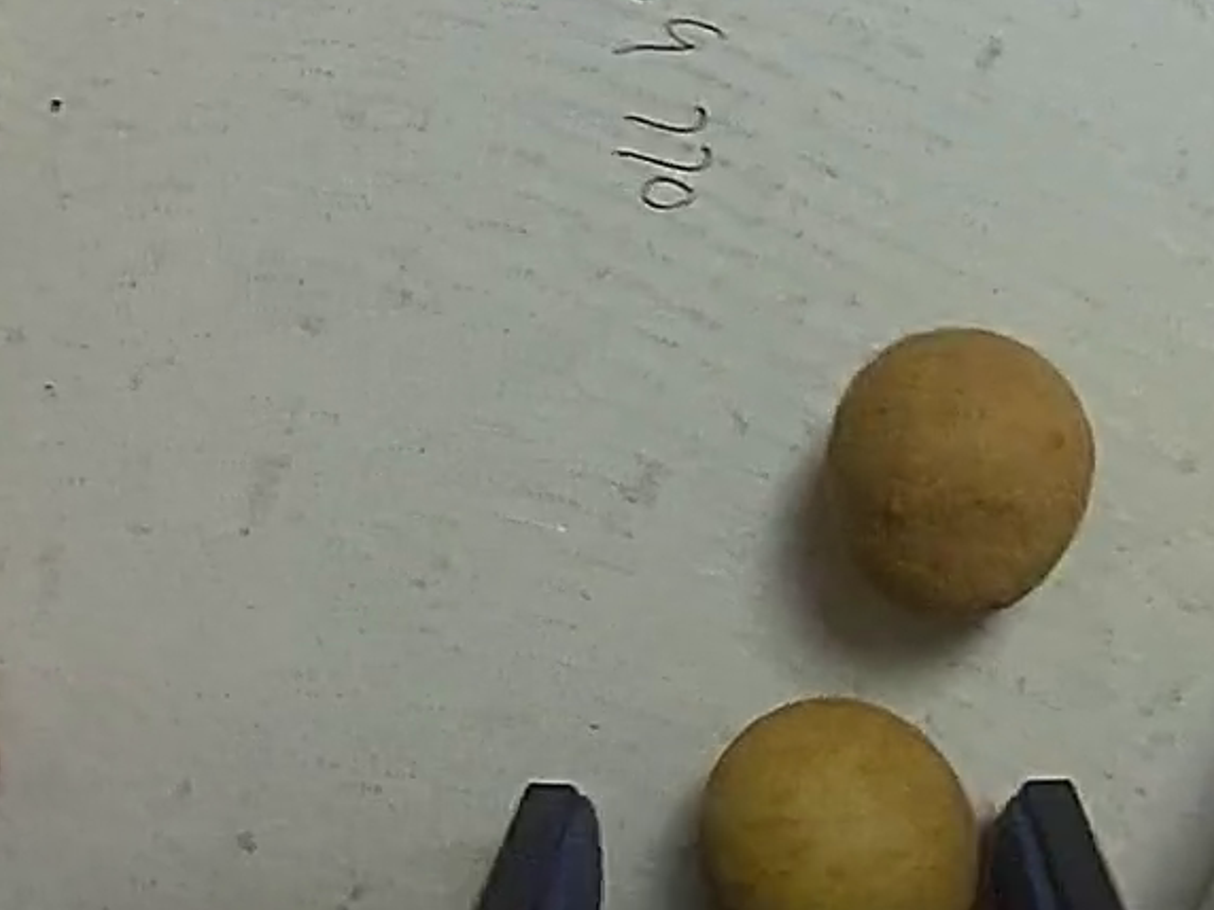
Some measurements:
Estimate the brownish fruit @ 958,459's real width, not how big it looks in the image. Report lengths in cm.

~2.3 cm.

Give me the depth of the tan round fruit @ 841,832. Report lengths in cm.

~10.9 cm.

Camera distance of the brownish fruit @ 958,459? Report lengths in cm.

~10.9 cm.

